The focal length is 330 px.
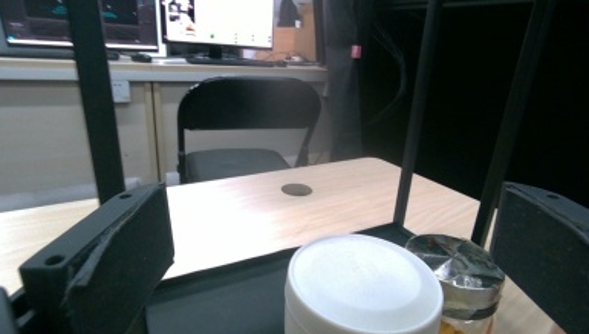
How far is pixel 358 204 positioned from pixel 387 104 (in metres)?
1.230

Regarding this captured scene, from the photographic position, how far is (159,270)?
88 mm

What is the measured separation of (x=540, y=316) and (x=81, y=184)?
1.625 meters

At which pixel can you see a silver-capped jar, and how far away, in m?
(456, 271), 0.194 m

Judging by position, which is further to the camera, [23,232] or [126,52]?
[126,52]

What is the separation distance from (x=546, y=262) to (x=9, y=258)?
0.464 metres

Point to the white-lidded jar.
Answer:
(363, 293)

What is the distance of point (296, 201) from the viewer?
1.726ft

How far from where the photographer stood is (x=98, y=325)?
0.062 meters

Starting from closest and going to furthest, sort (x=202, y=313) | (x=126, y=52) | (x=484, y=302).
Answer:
(x=484, y=302) < (x=202, y=313) < (x=126, y=52)

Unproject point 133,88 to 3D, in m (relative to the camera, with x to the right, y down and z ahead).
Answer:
(-0.688, -0.337, 1.430)

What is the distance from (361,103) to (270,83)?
0.740 meters

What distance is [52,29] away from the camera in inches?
58.82

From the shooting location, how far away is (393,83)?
1.603 m

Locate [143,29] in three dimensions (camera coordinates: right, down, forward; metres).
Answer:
(-0.762, -0.689, 1.683)

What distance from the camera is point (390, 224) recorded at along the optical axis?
1.451ft

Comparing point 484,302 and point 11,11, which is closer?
point 484,302

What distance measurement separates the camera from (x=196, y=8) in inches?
67.08

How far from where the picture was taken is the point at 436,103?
1.503 meters

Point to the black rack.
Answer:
(91, 95)
